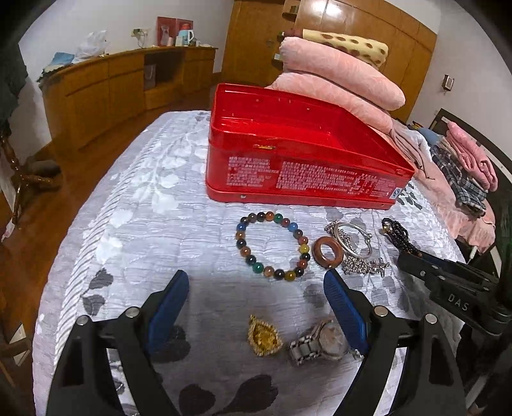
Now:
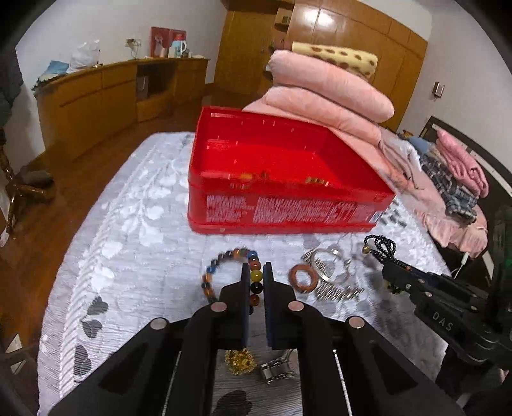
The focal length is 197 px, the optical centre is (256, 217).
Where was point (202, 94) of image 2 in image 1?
[210, 83]
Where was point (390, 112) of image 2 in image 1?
[401, 100]
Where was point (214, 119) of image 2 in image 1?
[229, 94]
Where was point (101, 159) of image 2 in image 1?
[109, 147]
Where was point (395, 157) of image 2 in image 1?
[406, 146]
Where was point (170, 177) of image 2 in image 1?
[185, 148]
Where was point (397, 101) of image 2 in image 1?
[407, 92]
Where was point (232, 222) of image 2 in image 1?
[254, 187]
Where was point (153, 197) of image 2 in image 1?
[167, 167]
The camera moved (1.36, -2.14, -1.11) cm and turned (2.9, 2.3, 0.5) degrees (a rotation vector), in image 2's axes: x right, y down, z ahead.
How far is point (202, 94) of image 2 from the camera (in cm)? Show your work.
Same point in image 1: (210, 83)
Lens distortion: too large to triangulate
Depth ~ 232.4 cm
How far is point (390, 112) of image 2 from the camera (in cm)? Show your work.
Same point in image 1: (401, 100)
Lens distortion: too large to triangulate
Depth ~ 69.2 cm
